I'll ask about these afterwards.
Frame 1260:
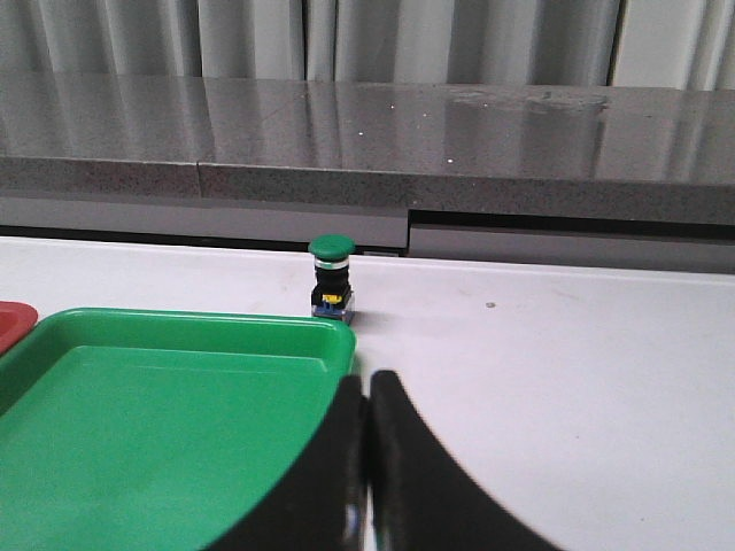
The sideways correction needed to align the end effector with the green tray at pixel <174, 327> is fifteen centimetres to the left.
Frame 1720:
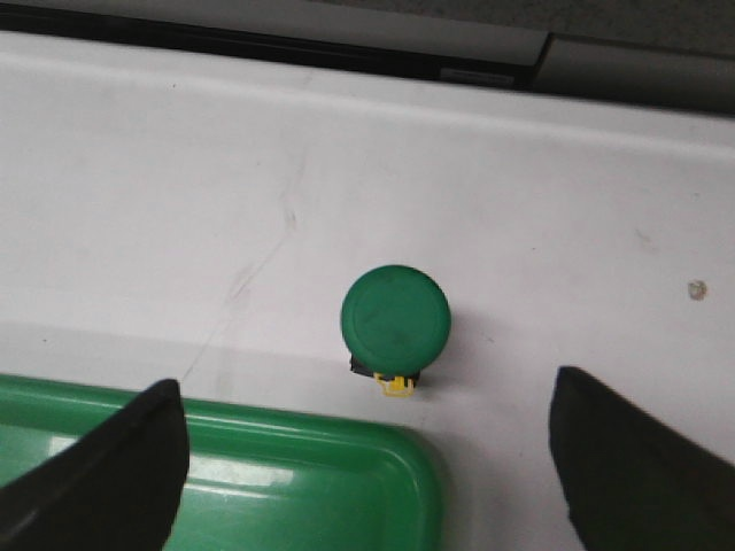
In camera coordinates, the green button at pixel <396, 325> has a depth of eighteen centimetres.
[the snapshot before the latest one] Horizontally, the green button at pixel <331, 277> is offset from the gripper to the left.
